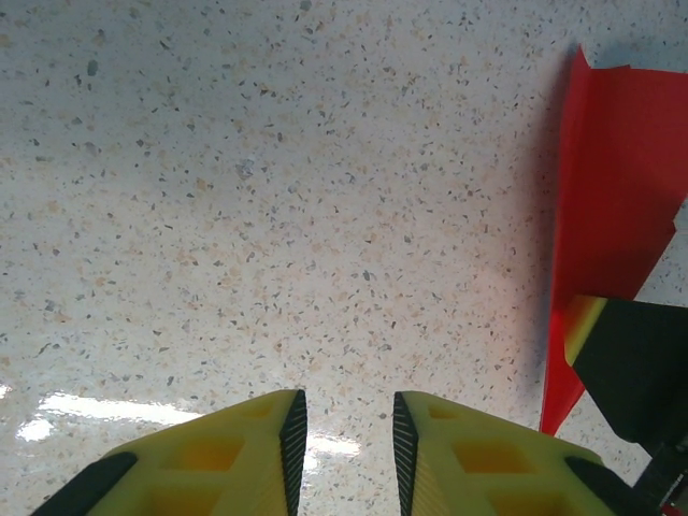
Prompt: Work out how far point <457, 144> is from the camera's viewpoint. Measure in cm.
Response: Its depth is about 20.3 cm.

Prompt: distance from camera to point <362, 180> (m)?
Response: 0.190 m from the camera.

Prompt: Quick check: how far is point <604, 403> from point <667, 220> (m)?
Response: approx 0.125 m

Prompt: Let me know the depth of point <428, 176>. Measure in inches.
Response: That's 7.9 in.

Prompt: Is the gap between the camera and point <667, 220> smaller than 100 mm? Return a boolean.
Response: False

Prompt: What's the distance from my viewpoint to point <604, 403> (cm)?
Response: Looks like 17.2 cm.

